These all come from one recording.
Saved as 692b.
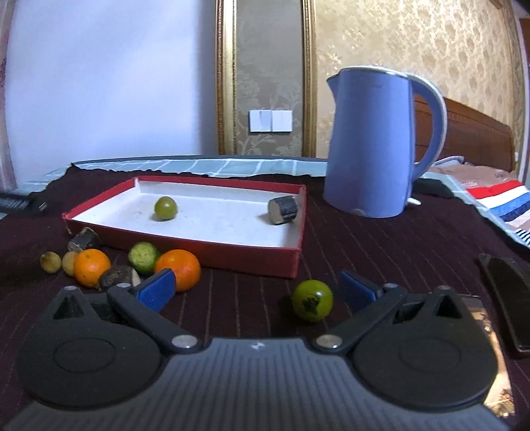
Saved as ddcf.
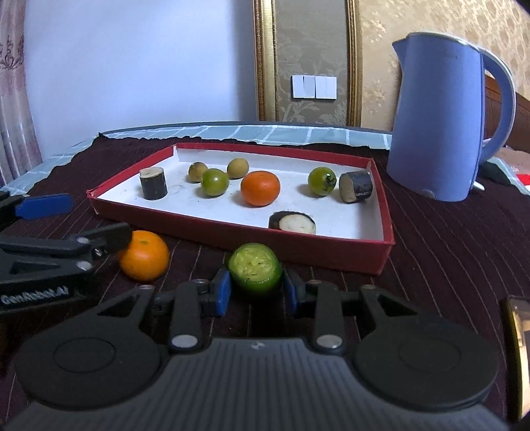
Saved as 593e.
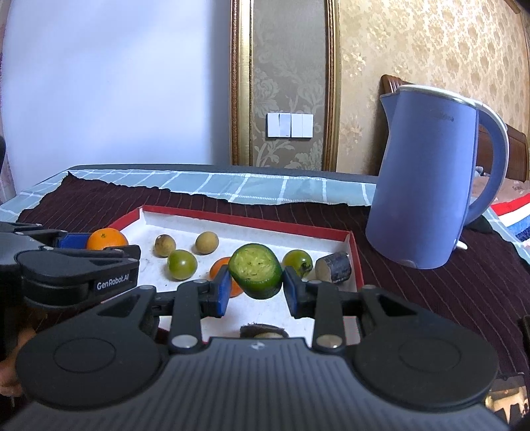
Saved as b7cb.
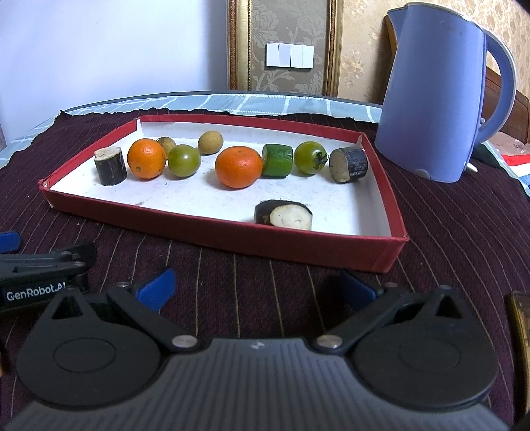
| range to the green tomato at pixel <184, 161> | 9.0 in |
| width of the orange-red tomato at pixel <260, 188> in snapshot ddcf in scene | 1.7 in |
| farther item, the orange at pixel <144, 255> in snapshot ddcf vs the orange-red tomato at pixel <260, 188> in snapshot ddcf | the orange-red tomato |
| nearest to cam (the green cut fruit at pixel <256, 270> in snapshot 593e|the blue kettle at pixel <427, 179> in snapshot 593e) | the green cut fruit |
